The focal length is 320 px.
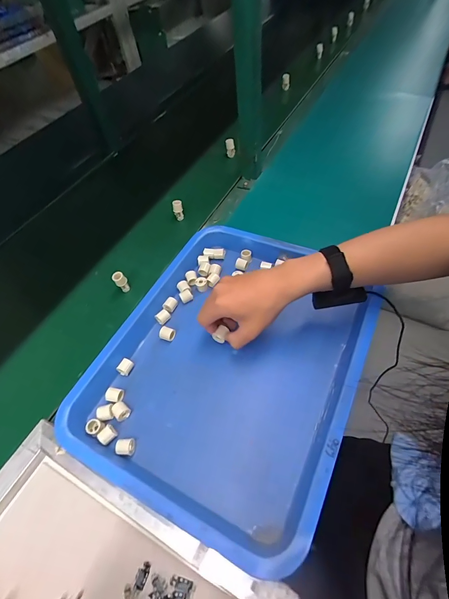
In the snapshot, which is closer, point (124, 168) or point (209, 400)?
point (209, 400)

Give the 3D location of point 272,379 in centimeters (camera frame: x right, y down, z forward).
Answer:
(7.2, 11.9, 47.2)

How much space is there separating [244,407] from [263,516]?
0.435ft

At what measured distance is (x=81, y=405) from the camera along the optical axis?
1.392 ft

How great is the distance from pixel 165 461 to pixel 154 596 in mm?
126

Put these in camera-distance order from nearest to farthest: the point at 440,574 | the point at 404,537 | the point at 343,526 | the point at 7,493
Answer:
the point at 440,574, the point at 7,493, the point at 404,537, the point at 343,526

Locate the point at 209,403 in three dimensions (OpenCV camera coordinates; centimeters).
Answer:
(-2.2, 15.1, 45.7)

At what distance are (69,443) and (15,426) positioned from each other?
1.007 feet

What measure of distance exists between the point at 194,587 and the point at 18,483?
24.6 centimetres

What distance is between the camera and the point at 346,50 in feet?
3.587

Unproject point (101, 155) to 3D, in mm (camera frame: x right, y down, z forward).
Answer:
(-397, -464, 1017)

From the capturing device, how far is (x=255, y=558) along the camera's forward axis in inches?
12.33

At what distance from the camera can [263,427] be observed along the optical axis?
1.455ft

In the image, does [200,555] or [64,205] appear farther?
[64,205]

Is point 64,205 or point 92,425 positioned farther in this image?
point 64,205

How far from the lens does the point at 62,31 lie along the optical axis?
72.3 cm

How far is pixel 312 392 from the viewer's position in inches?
18.14

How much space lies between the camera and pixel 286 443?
0.431 m

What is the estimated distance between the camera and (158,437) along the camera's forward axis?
0.423 m

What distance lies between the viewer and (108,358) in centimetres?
46.4

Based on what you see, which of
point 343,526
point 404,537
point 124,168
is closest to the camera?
point 404,537

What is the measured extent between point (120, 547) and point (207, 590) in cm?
10.7

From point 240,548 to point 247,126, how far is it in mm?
1122
